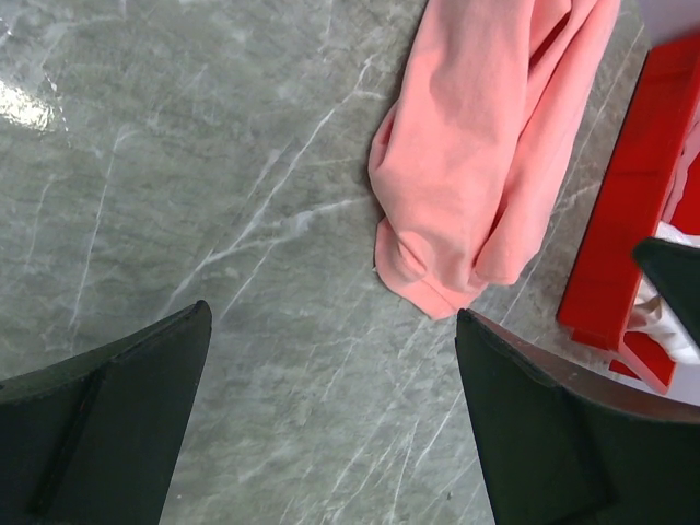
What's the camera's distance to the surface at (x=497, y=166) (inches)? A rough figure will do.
11 inches

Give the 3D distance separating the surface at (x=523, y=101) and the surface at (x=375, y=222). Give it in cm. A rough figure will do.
12 centimeters

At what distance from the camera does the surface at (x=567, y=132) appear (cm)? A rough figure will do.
29 centimeters

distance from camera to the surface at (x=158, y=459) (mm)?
111 millimeters

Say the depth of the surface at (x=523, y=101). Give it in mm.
262 millimeters

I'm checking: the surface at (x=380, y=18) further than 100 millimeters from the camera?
Yes

